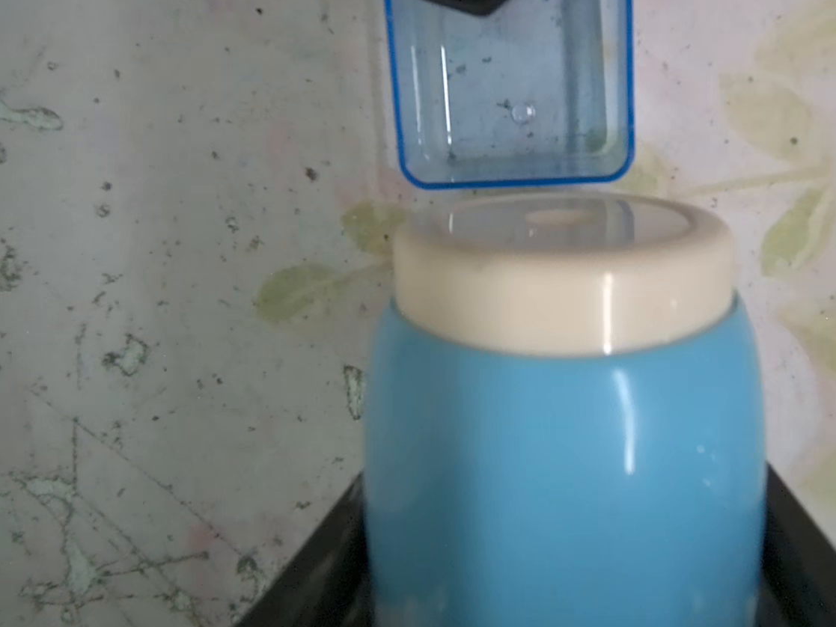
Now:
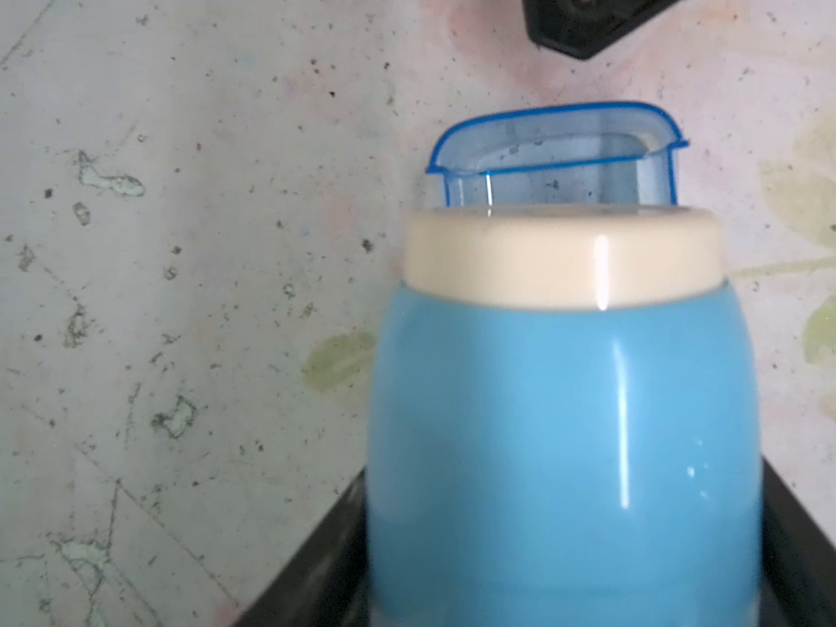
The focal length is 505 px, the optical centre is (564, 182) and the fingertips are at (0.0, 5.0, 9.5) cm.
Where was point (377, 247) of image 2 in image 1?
[322, 175]
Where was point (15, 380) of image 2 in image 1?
out of view
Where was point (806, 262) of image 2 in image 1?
[765, 177]
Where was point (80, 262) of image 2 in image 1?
[2, 203]
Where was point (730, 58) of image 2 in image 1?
out of view
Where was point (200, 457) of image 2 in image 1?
[158, 393]
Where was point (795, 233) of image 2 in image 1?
[754, 148]
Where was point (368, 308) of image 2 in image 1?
[318, 239]
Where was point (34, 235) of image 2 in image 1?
out of view
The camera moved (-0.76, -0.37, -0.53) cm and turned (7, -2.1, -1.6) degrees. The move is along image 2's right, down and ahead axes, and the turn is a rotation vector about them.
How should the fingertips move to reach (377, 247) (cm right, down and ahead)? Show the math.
Same point in image 1: (322, 175)
Lens distortion: small
Corrected for the turn = (322, 175) rotated by (-7, 2.1, 1.6) degrees = (343, 230)
Shift in x = 343 - 377 = -34 px
Pixels from centre = 343 - 564 = -221 px
Depth = (focal length * move right - pixels from centre * move ahead) / shift = (505 * (-0.76) - (-221) * (-0.53)) / (-34) = (-383.8 - 117.13) / (-34) = -500.93 / (-34) = 14.7 cm
Right of the camera = (x - centre x) * depth / focal length = (377 - 564) * 14.7 / 505 = -5.4 cm
Down from the camera = (y - centre y) * depth / focal length = (247 - 182) * 14.7 / 505 = 1.9 cm
Offset = (right, down, depth) - fingertips = (-5.4, 1.9, 14.7) - (0.0, 5.0, 9.5) = (-5.4, -3.1, 5.2) cm
Would the fingertips close on that exact spot? no
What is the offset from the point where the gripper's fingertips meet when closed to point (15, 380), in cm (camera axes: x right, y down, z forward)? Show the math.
Same point in image 1: out of view, so can't triangulate
Estimated depth ~ 14.5 cm
Right of the camera ~ -15.8 cm
Down from the camera ~ 5.4 cm
Offset = (right, down, depth) - fingertips = (-15.8, 5.4, 14.5) - (0.0, 5.0, 9.5) = (-15.8, 0.4, 5.0) cm
Would the fingertips close on that exact spot? no
